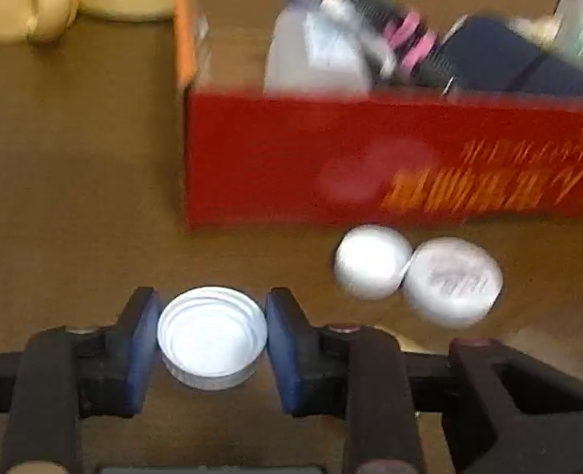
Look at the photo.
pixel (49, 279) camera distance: 22.6 cm
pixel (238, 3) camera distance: 41.0 cm
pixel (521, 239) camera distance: 28.0 cm
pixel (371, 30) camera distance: 27.6 cm
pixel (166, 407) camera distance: 19.0 cm
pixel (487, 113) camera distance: 23.6 cm
